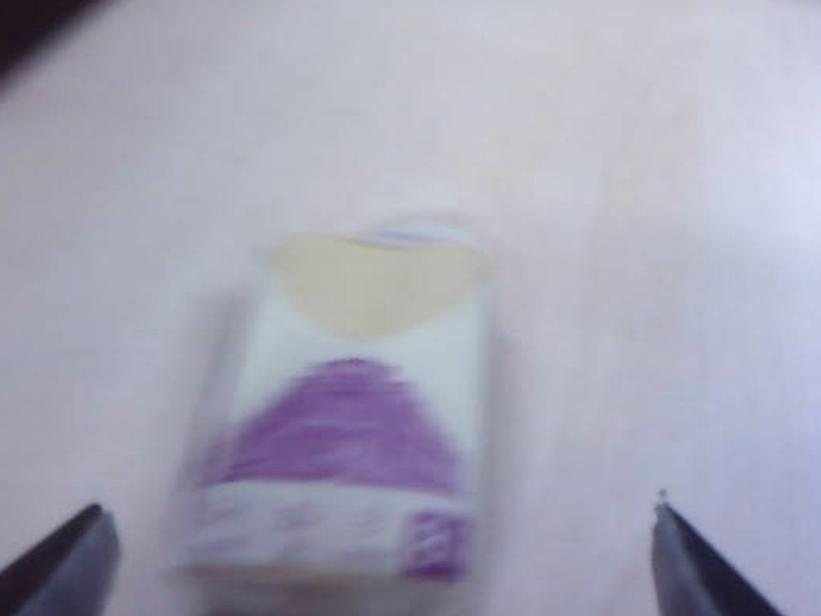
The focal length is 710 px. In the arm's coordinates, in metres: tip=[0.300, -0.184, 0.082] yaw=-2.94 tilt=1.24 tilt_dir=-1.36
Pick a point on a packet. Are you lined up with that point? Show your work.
Packet: pixel (348, 406)
Going straight down, the gripper lands at: (390, 593)
Error right in the picture ≈ -0.011 m
Error up in the picture ≈ 0.032 m
Picture right, in the arm's axes = (cos(yaw), sin(yaw)) = (cos(-2.94), sin(-2.94)) = (-0.980, -0.200)
Picture up, in the arm's axes = (-sin(yaw), cos(yaw)) = (0.200, -0.980)
Move = error right × picture right + error up × picture up = -0.011 × (-0.980, -0.200) + 0.032 × (0.200, -0.980) = (0.017, -0.029) m
New position = tip + move = (0.300, -0.184) + (0.017, -0.029) = (0.317, -0.213) m
Length of the move = √(0.017² + (-0.029)²) = 0.034 m
Lined up (within 0.02 m)? 0.034 ≥ 0.02, so no
